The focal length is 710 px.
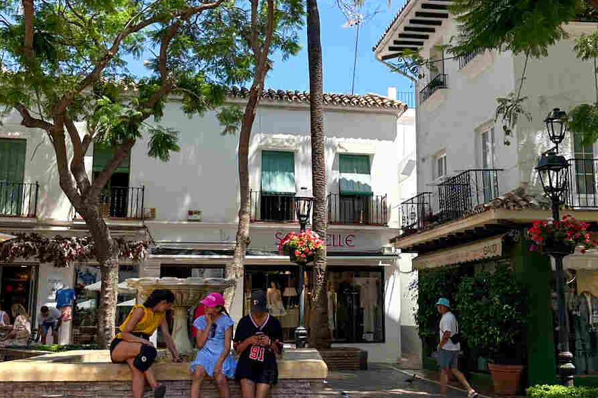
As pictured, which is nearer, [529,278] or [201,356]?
[201,356]

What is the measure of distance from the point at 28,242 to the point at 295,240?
857 centimetres

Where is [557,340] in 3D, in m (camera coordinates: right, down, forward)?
(4.76, 2.61, 12.84)

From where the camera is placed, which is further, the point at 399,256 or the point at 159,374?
the point at 399,256

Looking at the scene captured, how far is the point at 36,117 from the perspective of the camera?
20.1 metres

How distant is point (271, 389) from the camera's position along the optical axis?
7351mm

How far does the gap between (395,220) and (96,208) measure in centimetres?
1105

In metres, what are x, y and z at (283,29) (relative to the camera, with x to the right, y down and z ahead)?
(-0.31, -3.53, 14.73)

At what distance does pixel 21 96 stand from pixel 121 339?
5.79 metres

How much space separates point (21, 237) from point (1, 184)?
212 cm

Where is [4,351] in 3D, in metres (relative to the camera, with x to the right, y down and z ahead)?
(-5.88, 3.06, 14.60)

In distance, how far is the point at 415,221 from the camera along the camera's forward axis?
62.3ft

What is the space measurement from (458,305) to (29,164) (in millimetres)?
13407

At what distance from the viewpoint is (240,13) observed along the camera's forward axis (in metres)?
15.0

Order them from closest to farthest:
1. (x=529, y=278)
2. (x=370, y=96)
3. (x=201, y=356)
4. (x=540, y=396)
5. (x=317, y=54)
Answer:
(x=201, y=356) → (x=540, y=396) → (x=529, y=278) → (x=317, y=54) → (x=370, y=96)

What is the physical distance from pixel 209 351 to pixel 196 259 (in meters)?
13.3

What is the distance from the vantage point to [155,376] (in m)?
7.35

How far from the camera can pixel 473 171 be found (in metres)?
15.1

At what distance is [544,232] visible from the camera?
10.7 meters

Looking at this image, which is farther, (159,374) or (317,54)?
(317,54)

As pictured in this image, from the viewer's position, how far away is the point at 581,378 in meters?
13.1

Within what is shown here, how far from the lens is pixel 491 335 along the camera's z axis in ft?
41.4

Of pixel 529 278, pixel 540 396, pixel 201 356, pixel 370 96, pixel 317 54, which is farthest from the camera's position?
pixel 370 96
